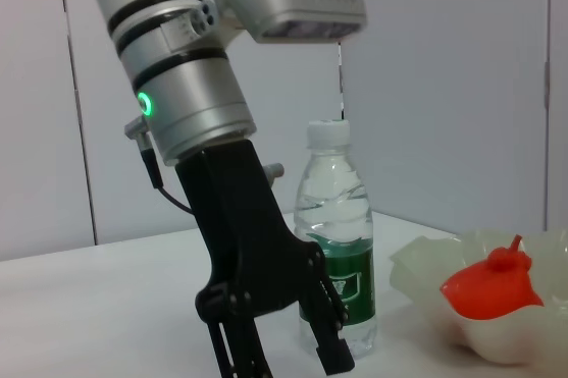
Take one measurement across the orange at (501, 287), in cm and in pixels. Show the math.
Physical size ≈ 6.1 cm
Opposite edges: (459, 313), (528, 271)
Apparent size = sqrt((528 - 459)^2 + (313 - 271)^2) = 81 px
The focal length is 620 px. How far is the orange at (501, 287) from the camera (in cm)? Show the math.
Depth = focal length * physical size / apparent size = 620 * 6.1 / 81 = 46.7 cm
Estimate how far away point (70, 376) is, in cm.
48.3
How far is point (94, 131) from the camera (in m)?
0.86
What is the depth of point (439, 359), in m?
0.47
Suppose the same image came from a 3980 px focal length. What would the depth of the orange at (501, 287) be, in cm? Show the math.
Depth = focal length * physical size / apparent size = 3980 * 6.1 / 81 = 299.7 cm
